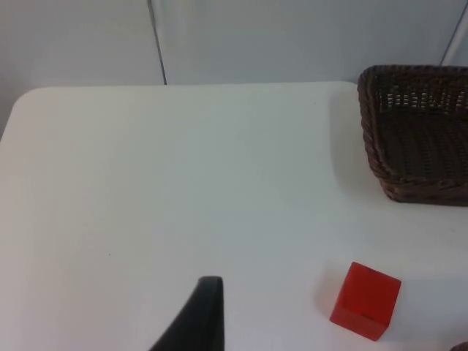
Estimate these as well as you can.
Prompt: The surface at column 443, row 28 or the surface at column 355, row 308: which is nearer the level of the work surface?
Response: the surface at column 355, row 308

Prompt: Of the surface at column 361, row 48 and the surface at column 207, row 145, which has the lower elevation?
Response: the surface at column 207, row 145

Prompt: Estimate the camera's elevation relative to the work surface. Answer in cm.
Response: 45.6 centimetres

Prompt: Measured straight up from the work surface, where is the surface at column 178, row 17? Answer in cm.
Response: 11.2 centimetres

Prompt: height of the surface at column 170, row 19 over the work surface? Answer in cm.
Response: 11.0 centimetres

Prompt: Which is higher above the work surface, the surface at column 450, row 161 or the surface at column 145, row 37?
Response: the surface at column 145, row 37

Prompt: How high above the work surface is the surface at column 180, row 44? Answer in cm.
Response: 7.1 centimetres

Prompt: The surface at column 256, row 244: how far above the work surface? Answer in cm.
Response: 0.0 centimetres

